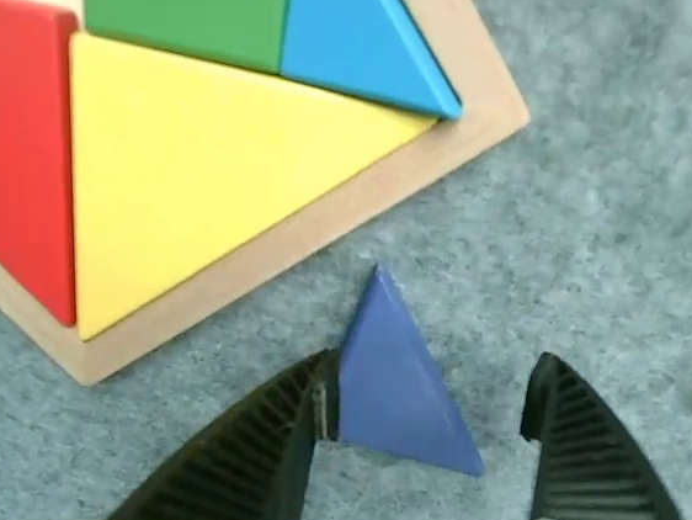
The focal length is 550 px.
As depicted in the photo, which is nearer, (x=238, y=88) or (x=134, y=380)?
(x=238, y=88)

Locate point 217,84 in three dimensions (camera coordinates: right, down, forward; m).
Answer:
(-0.024, -0.032, 0.104)

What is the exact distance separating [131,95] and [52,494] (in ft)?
0.414

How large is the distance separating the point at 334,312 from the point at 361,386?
19 millimetres

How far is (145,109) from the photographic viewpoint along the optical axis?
0.107m

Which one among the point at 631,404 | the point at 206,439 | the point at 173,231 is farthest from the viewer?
the point at 631,404

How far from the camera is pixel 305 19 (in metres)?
0.098

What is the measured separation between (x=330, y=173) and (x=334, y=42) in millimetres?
24

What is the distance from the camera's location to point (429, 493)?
0.158 m

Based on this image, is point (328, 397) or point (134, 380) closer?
point (328, 397)

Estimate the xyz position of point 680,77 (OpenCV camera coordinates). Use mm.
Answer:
(65, -36, 106)

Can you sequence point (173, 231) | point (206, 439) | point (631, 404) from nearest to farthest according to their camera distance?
point (206, 439), point (173, 231), point (631, 404)

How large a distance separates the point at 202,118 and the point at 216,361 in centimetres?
6.4

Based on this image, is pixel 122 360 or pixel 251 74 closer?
pixel 251 74

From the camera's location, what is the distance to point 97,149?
11.1 cm

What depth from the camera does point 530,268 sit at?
126mm

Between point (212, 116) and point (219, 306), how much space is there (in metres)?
0.042

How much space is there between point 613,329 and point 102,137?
12.0 centimetres

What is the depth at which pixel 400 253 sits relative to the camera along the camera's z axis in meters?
0.127

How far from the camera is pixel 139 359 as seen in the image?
0.145 metres

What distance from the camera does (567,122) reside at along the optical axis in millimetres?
111

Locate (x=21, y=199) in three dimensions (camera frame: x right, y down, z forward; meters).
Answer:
(-0.066, -0.012, 0.118)

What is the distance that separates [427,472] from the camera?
0.507 feet
